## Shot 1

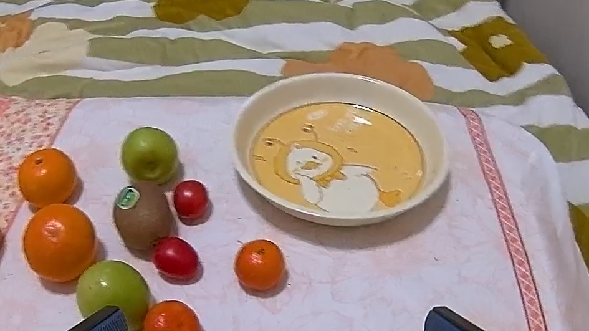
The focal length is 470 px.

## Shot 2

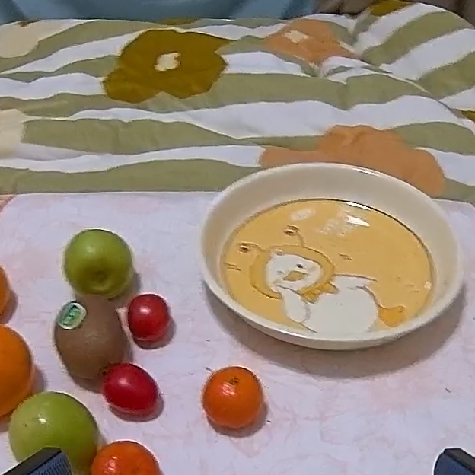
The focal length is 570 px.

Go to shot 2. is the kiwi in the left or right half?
left

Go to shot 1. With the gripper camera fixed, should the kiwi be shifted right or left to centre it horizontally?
right

